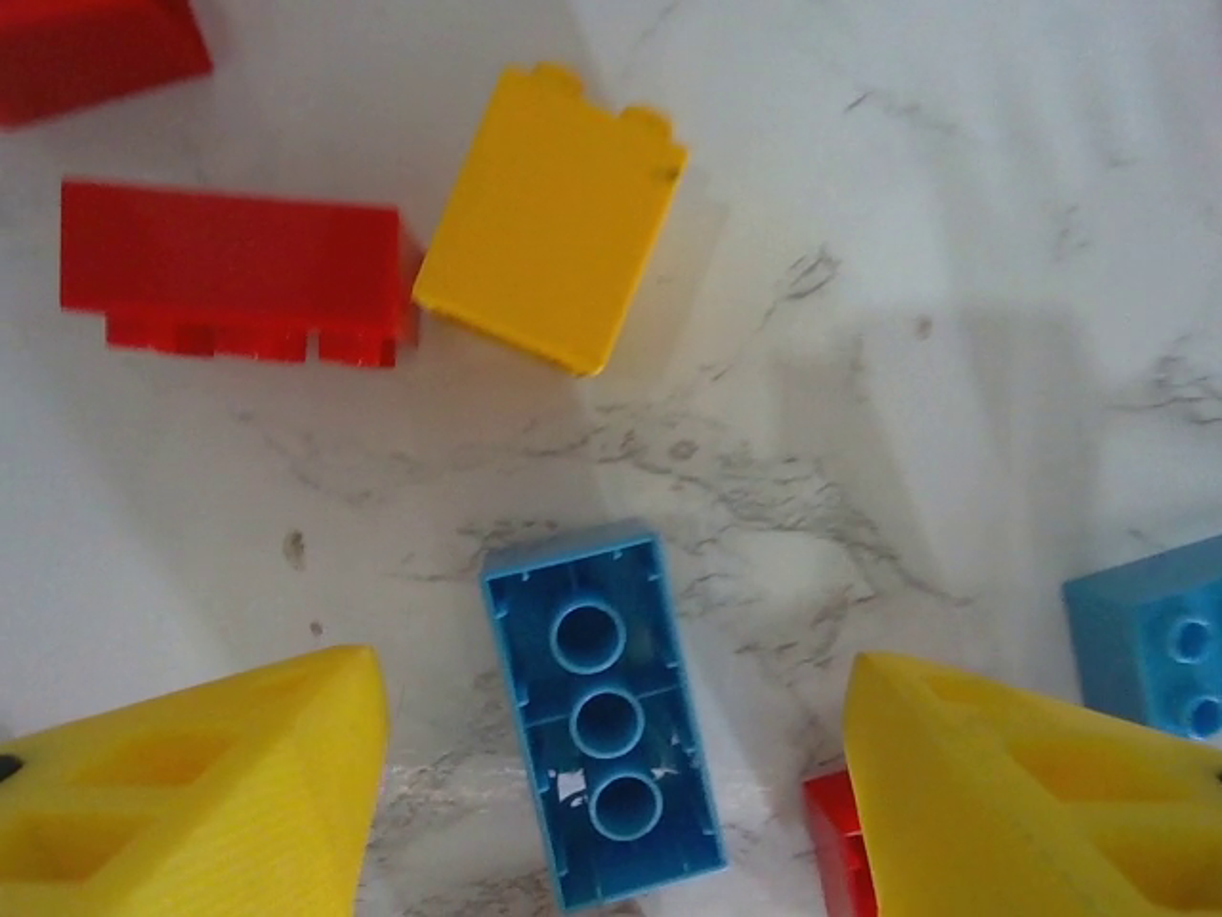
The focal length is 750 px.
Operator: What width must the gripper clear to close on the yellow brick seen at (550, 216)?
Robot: 32 mm
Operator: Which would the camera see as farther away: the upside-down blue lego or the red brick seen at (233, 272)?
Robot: the upside-down blue lego
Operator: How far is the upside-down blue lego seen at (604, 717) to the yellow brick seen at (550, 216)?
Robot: 87 mm
